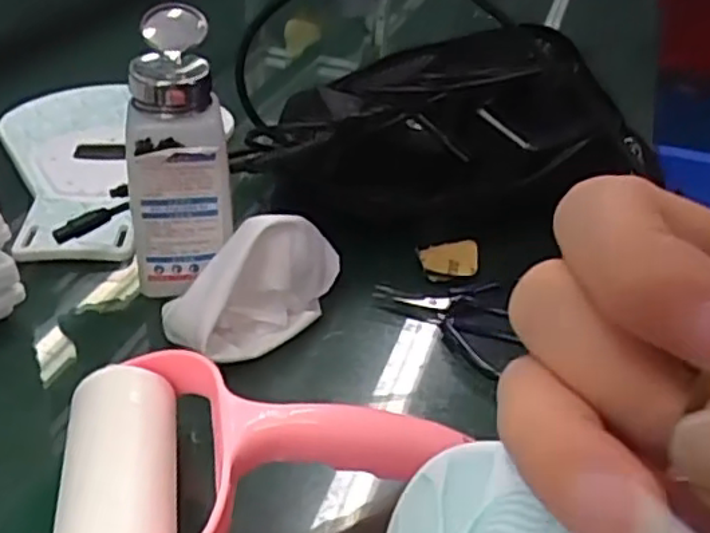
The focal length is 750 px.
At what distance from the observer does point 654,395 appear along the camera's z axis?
114mm

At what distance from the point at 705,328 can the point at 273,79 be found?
4.932ft

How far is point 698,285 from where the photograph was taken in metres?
0.106

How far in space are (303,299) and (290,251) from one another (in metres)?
0.036

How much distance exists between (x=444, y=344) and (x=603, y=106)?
233mm

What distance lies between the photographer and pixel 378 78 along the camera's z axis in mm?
569

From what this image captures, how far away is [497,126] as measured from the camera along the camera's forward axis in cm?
47.1

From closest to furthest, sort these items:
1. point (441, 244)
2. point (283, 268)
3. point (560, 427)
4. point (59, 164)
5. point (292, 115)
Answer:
point (560, 427)
point (283, 268)
point (441, 244)
point (59, 164)
point (292, 115)

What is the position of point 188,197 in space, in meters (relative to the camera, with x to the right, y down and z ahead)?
(-0.087, -0.036, 0.390)

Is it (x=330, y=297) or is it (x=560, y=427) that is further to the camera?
(x=330, y=297)

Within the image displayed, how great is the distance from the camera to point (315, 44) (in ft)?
4.764

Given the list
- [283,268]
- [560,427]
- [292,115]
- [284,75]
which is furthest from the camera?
[284,75]

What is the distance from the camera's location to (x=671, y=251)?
0.109m

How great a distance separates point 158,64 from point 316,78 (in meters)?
1.225

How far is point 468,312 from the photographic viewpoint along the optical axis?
0.430m

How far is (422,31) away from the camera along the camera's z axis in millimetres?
1595

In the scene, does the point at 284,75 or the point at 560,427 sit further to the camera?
the point at 284,75

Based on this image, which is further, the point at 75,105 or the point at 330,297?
the point at 75,105

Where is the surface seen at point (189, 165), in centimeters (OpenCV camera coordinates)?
(-8.4, -5.1, 37.9)

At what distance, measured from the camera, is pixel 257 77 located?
152.2 centimetres

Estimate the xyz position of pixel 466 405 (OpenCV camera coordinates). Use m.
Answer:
(0.055, 0.069, 0.372)

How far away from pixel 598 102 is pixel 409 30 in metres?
1.110
